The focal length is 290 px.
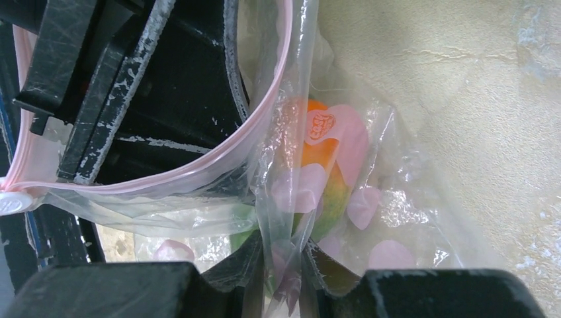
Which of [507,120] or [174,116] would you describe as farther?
[507,120]

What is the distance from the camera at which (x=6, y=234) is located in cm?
29.9

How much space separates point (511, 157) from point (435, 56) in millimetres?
71

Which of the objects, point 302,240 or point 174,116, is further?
point 302,240

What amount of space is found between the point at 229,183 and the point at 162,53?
61mm

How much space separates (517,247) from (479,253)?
1.9 cm

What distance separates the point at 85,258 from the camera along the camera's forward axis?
269 mm

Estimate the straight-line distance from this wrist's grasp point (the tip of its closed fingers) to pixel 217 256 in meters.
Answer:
0.092

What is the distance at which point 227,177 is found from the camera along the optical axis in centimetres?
12.7

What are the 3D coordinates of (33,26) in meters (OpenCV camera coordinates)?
(-0.082, -0.044, 0.092)

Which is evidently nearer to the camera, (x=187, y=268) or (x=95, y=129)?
(x=187, y=268)

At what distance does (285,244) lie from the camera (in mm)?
127

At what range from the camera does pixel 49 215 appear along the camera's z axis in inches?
11.11

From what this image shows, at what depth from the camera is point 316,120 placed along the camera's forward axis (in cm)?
14.6

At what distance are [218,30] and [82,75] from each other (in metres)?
0.047

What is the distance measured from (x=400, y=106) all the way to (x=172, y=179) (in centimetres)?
13.9

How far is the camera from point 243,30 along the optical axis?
199mm

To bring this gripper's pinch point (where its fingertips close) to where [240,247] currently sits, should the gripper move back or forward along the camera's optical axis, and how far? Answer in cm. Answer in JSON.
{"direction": "back", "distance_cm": 3.6}

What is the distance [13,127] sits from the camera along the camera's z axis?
29.5cm

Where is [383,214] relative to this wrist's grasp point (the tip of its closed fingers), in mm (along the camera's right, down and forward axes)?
(64, -3, 35)

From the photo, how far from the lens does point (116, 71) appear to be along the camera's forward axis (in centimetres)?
7.9

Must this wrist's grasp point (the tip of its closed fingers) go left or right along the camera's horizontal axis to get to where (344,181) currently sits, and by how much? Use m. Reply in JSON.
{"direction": "right", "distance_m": 0.033}

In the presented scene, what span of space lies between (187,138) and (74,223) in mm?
241

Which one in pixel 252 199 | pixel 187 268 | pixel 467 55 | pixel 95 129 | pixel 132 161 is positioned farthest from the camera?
pixel 467 55

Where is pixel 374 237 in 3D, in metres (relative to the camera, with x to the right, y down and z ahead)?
(0.057, 0.048, 0.184)

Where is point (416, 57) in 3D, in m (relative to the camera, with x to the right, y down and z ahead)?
(0.079, -0.063, 0.172)

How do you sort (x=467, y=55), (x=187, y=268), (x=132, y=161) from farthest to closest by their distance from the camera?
(x=467, y=55) > (x=132, y=161) > (x=187, y=268)
